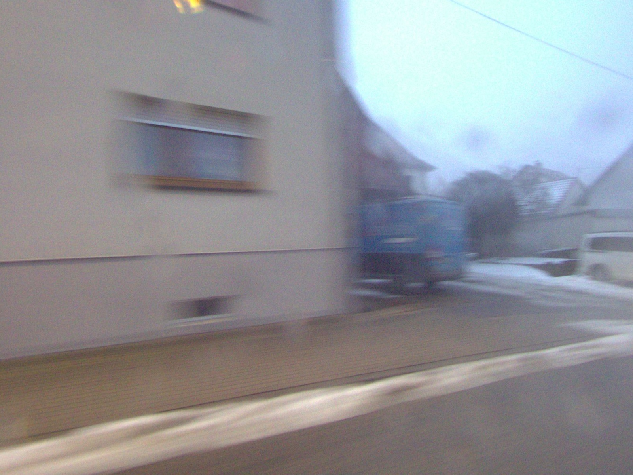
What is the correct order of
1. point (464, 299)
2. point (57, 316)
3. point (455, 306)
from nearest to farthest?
1. point (57, 316)
2. point (455, 306)
3. point (464, 299)

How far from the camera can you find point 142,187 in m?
5.54

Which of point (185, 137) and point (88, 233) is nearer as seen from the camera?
point (88, 233)

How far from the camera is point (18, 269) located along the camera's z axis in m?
4.69

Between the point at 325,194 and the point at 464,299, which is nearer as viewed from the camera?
the point at 325,194

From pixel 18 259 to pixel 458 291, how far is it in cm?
903

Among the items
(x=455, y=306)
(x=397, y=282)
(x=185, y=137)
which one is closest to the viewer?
(x=185, y=137)

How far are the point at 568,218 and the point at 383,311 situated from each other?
12785 millimetres

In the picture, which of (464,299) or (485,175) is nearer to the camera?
(464,299)

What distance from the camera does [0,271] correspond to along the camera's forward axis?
461 centimetres

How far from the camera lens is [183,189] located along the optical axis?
19.3 feet

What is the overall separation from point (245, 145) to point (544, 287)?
947cm

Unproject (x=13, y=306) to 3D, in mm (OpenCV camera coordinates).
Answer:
(-3465, 766, 4659)

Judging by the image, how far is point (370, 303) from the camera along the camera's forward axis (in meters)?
8.66

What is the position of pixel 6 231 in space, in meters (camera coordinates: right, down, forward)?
(-3.52, -0.07, 4.63)

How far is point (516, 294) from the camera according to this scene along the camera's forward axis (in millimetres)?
9770

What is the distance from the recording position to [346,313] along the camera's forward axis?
716 centimetres

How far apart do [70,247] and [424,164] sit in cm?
2816

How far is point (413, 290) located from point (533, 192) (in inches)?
331

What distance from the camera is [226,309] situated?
6.03 meters

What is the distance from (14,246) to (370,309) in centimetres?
628

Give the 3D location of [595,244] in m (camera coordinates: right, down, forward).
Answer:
(9.91, 0.24, 13.33)

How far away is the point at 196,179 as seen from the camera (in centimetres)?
616
